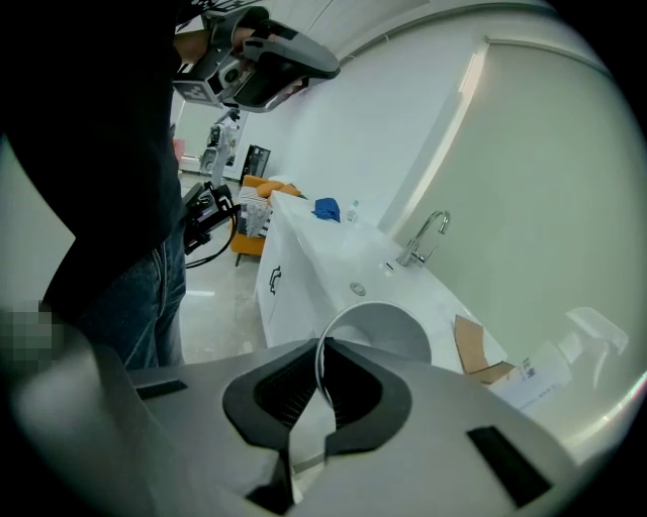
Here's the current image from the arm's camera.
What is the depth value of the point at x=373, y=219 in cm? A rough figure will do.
Roughly 81 cm
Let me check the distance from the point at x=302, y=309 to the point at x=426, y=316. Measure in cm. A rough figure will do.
Roughly 36 cm
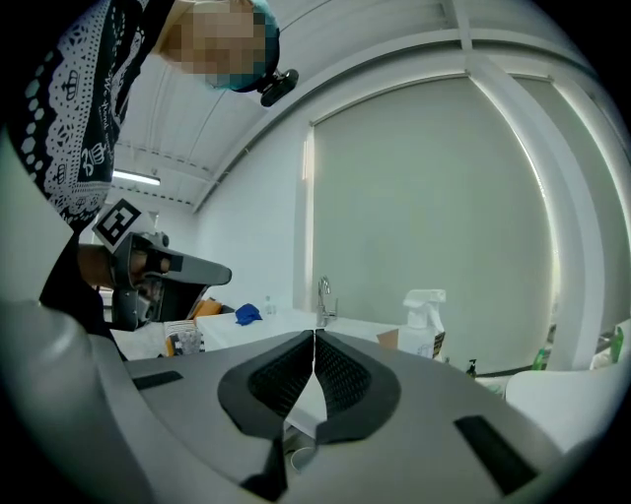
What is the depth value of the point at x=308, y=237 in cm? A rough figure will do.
Roughly 111 cm
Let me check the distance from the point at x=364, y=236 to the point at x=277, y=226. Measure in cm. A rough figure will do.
Roughly 65 cm
